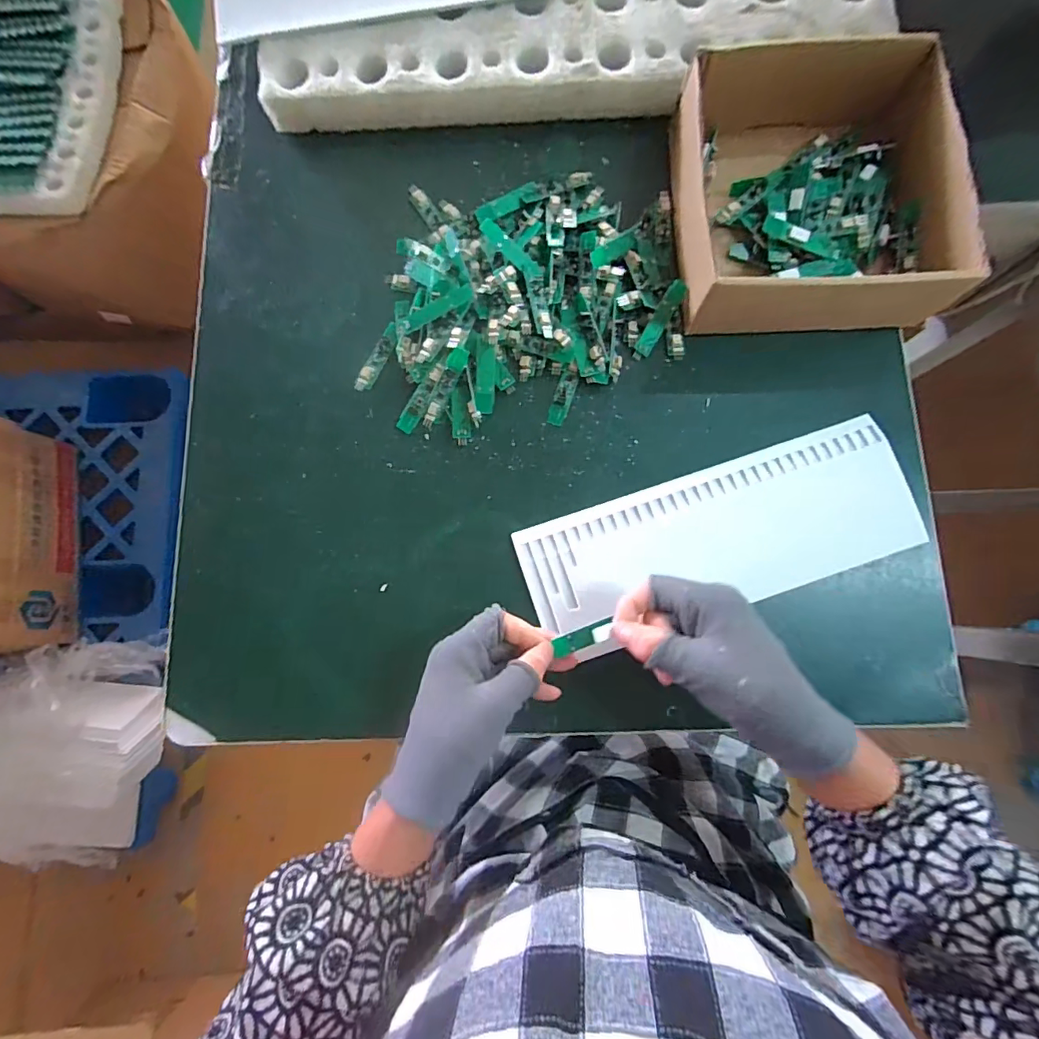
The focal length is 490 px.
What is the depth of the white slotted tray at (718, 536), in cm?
38.1
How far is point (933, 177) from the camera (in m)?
0.362
